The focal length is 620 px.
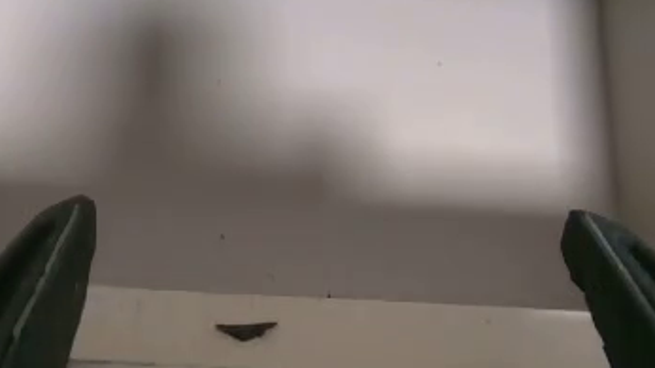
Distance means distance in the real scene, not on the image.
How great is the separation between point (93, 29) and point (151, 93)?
4.7 cm

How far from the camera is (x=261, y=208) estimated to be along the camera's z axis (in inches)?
12.29

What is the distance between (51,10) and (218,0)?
0.09 meters

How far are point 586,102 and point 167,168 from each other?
0.755 ft

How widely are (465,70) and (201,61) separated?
0.469ft

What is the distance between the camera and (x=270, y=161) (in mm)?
320

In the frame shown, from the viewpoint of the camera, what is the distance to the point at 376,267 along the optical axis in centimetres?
31.1

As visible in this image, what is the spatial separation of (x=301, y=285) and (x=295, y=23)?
0.14m

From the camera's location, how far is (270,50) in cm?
33.7

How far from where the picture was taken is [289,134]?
0.33m

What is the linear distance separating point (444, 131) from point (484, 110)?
0.085 feet

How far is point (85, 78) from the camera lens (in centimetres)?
31.9

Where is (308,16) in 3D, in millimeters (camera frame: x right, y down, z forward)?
(-11, -91, 346)

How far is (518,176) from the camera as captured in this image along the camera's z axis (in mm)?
337

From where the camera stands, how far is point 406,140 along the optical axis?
1.095ft

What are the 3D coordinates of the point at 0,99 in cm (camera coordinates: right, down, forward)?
(-16.6, -4.3, 30.8)

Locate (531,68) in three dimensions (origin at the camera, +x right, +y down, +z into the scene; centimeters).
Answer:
(11.2, -6.3, 35.5)

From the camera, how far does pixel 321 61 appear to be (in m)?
0.34
